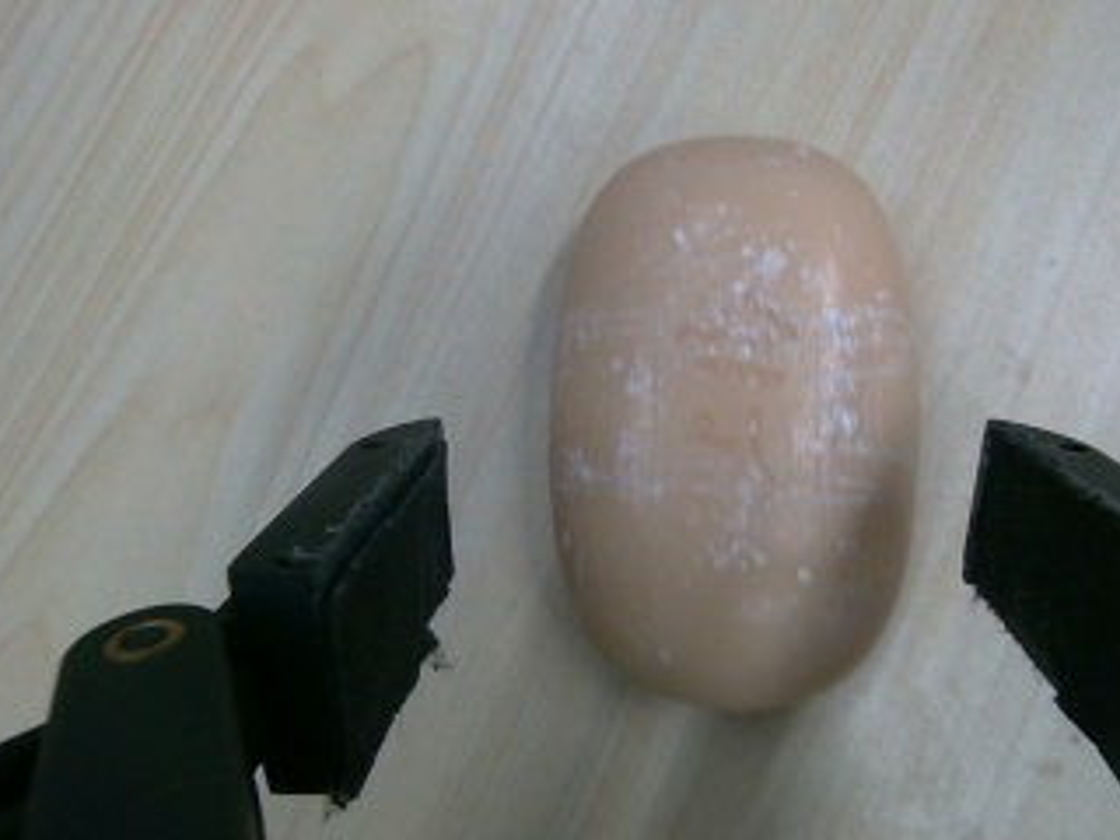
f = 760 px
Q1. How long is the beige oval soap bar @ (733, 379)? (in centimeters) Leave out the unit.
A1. 9.2

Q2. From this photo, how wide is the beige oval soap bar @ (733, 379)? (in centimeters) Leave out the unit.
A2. 5.6

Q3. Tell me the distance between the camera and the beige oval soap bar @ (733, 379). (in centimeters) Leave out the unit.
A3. 11.3

